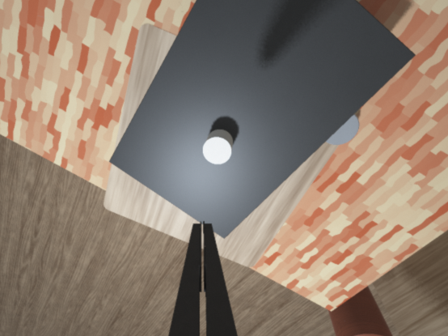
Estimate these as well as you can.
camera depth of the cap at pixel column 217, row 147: 22 centimetres.
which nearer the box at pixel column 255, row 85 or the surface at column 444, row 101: The box at pixel column 255, row 85.
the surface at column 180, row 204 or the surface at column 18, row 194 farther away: The surface at column 18, row 194.
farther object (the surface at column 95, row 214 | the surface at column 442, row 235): The surface at column 95, row 214.
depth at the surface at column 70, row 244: 153 centimetres.
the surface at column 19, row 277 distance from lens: 174 centimetres.
